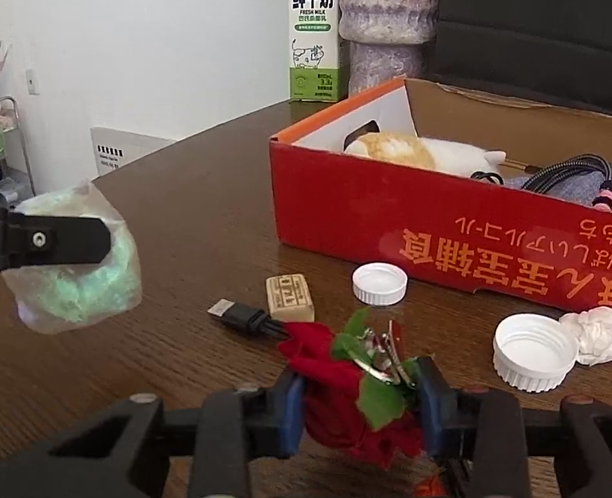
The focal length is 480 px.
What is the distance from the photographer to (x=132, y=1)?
0.92 m

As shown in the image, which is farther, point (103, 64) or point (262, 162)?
point (103, 64)

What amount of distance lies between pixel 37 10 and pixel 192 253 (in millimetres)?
1359

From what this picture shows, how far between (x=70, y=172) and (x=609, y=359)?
1.53m

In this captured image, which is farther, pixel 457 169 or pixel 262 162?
pixel 262 162

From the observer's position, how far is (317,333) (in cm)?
13.8

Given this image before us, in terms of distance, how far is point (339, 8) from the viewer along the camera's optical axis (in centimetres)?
58.4

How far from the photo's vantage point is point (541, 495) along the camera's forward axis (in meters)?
0.15

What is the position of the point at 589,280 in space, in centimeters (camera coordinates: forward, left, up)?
(21.4, -14.4, -1.6)

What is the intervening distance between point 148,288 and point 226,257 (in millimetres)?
55

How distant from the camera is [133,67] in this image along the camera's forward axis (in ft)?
3.31

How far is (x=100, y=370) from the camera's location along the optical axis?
0.722 feet

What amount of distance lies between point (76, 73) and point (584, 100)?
48.27 inches

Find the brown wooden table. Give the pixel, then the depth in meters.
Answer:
[155, 370], 0.221 meters

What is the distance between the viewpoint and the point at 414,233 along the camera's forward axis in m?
0.26

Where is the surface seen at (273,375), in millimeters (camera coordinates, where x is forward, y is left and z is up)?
(217, 16, -58)

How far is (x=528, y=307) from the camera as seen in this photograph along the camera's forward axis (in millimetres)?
243

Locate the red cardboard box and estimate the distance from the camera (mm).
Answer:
(522,241), 224 mm

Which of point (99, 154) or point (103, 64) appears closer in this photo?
point (103, 64)
